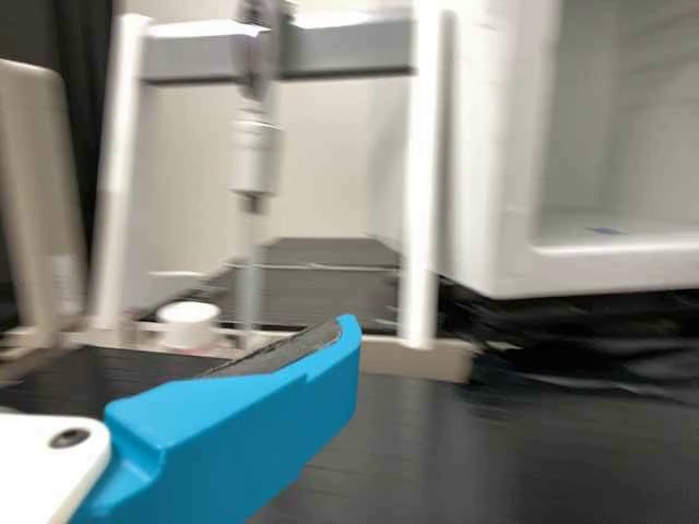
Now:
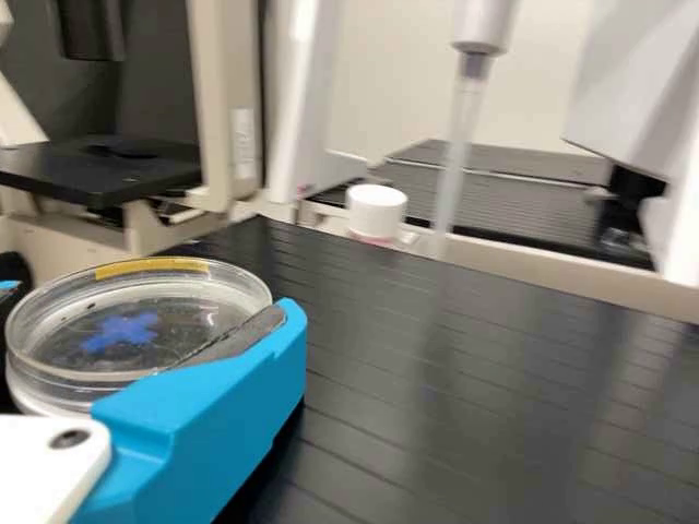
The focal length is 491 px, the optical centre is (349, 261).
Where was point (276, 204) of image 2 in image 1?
[104, 330]
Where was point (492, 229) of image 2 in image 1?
[298, 322]
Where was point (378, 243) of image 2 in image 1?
[195, 353]
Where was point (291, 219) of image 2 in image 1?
[119, 342]
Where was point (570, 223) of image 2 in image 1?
[364, 305]
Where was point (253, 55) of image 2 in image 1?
[66, 208]
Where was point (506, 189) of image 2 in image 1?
[324, 281]
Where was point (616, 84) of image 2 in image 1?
[380, 194]
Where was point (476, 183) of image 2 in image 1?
[301, 279]
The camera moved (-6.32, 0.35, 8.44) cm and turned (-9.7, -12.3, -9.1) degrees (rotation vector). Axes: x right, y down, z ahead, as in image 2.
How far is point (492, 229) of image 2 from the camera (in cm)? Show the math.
In image 1: (298, 322)
Lens distortion: small
Without the rotation = (298, 322) rotated by (9.7, 12.3, 9.1) degrees = (401, 238)
Parallax in x = 401 - 492 = -91 px
Pixels from centre = 401 - 349 = 52 px
Depth = (focal length · move right - pixels from centre · move ahead) / parallax = (491 · (-6.32) - 52 · 8.44) / (-91) = (-3103.12 - 438.88) / (-91) = -3542 / (-91) = 38.9 cm
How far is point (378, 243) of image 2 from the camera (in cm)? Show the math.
In image 1: (195, 353)
Lens distortion: small
Without the rotation = (195, 353) rotated by (9.7, 12.3, 9.1) degrees = (301, 251)
Parallax in x = 301 - 378 = -77 px
Pixels from centre = 301 - 349 = -48 px
Depth = (focal length · move right - pixels from centre · move ahead) / parallax = (491 · (-6.32) - (-48) · 8.44) / (-77) = (-3103.12 - (-405.12)) / (-77) = -2698 / (-77) = 35.0 cm
